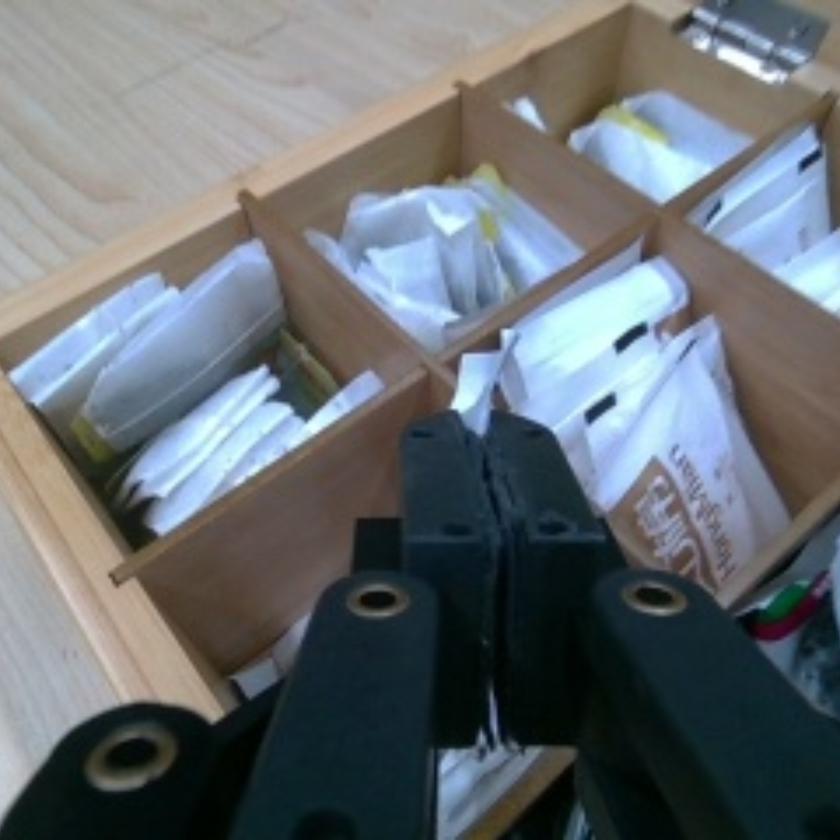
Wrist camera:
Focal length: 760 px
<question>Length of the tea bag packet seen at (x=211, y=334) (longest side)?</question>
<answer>Approximately 5.9 cm.</answer>
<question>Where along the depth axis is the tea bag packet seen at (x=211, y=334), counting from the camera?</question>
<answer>It's 18.2 cm away.</answer>
